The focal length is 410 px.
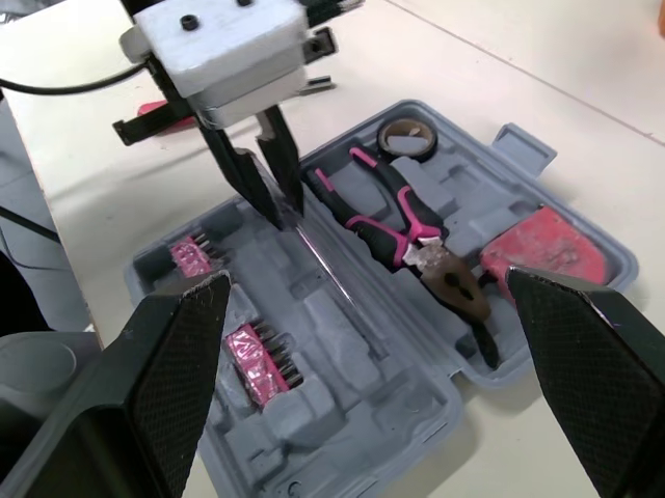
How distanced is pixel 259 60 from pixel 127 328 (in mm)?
102

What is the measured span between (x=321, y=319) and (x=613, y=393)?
0.18 m

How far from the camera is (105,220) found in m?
0.32

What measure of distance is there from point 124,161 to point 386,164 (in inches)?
9.16

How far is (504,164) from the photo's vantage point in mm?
270

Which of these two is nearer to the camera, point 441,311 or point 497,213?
point 441,311

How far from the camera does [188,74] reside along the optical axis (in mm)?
127

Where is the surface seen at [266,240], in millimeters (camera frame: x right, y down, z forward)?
(-44, -12, 278)

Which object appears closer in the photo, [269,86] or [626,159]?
[269,86]

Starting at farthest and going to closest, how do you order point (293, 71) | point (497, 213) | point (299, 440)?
point (497, 213)
point (299, 440)
point (293, 71)

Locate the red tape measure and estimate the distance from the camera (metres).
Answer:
[539, 259], 0.227 metres

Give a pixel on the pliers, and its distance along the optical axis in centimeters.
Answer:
(416, 240), 25.5 centimeters

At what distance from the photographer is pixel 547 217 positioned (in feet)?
0.80

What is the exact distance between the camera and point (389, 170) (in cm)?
28.7

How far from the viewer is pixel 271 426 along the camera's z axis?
0.21m

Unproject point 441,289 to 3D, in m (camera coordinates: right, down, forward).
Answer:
(0.063, 0.018, 0.233)

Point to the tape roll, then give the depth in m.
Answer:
[386, 133], 0.310 m

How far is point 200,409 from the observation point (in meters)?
0.08

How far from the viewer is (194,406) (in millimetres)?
77

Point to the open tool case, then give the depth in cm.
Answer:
[344, 364], 22.0 cm

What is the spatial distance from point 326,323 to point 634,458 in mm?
180
